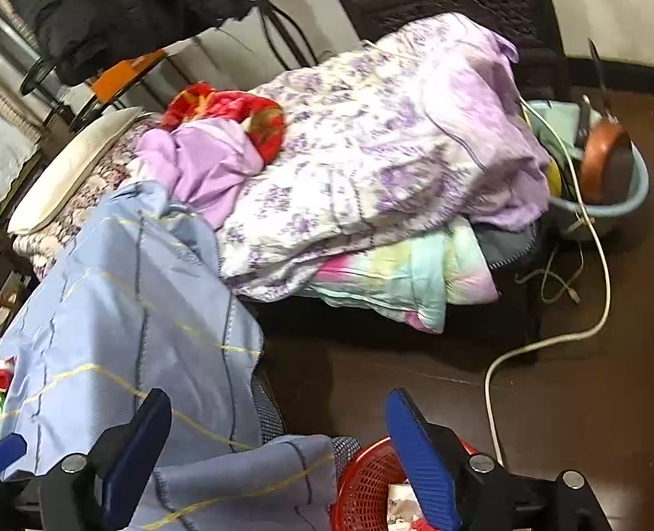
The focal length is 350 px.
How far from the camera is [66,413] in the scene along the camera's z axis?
0.709ft

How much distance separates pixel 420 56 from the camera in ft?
1.940

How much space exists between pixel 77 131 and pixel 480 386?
2.054m

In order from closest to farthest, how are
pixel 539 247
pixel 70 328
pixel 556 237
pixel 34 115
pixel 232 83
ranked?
pixel 70 328
pixel 539 247
pixel 556 237
pixel 232 83
pixel 34 115

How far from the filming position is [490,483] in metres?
0.065

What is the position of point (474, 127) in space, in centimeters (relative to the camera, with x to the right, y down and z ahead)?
(14.4, -13.5, 29.8)

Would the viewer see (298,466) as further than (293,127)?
No

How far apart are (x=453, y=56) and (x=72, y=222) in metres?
1.208

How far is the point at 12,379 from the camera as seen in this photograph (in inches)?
11.05

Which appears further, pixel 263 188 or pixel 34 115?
pixel 34 115

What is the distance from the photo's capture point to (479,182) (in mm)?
323

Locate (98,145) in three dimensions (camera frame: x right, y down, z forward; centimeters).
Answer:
(-86.9, -50.0, 109.7)

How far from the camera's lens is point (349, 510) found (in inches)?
15.32

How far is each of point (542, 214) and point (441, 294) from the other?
0.517ft

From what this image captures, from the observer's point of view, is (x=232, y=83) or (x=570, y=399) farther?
(x=232, y=83)

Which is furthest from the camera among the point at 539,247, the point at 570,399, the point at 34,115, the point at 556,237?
the point at 34,115

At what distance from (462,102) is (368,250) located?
0.216 m

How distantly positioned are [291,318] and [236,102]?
0.592 metres

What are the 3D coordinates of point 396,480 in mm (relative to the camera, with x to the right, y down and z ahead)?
(120, 331, 465)

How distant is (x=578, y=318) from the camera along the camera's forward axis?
1.765ft

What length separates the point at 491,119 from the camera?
294mm

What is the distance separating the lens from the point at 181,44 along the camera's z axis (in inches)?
50.22

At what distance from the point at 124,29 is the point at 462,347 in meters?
1.089
